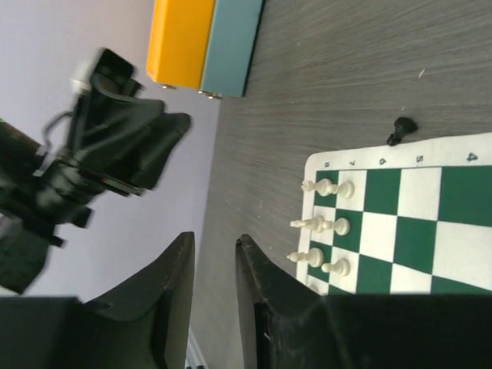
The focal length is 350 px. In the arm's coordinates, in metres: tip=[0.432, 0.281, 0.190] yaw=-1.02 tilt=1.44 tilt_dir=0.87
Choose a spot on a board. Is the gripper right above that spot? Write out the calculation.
Board: at (454, 210)
Spot straight below the gripper: (475, 263)
Gap right in the image ≈ -0.003 m
Gap up in the image ≈ 0.036 m
Image right, in the arm's axes = (cos(yaw), sin(yaw)) = (cos(-1.02), sin(-1.02)) = (0.523, -0.852)
Image up, in the arm's axes = (-sin(yaw), cos(yaw)) = (0.852, 0.523)
Move = gap right * image right + gap up * image up = -0.003 * (0.523, -0.852) + 0.036 * (0.852, 0.523) = (0.029, 0.021) m
Goal = tip + move = (0.432, 0.281) + (0.029, 0.021) = (0.461, 0.302) m
Length of the move = sqrt(0.029^2 + 0.021^2) = 0.036 m
Lined up (within 0.02 m)? 0.036 >= 0.02, so no
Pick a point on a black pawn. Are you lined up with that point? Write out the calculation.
Black pawn: at (406, 127)
Spot straight below the gripper: (475, 263)
Gap right in the image ≈ -0.020 m
Gap up in the image ≈ 0.107 m
Image right, in the arm's axes = (cos(yaw), sin(yaw)) = (cos(-1.02), sin(-1.02)) = (0.523, -0.852)
Image up, in the arm's axes = (-sin(yaw), cos(yaw)) = (0.852, 0.523)
Move = gap right * image right + gap up * image up = -0.020 * (0.523, -0.852) + 0.107 * (0.852, 0.523) = (0.081, 0.073) m
Goal = tip + move = (0.432, 0.281) + (0.081, 0.073) = (0.513, 0.354) m
Length of the move = sqrt(0.081^2 + 0.073^2) = 0.109 m
Lined up (within 0.02 m)? 0.109 >= 0.02, so no
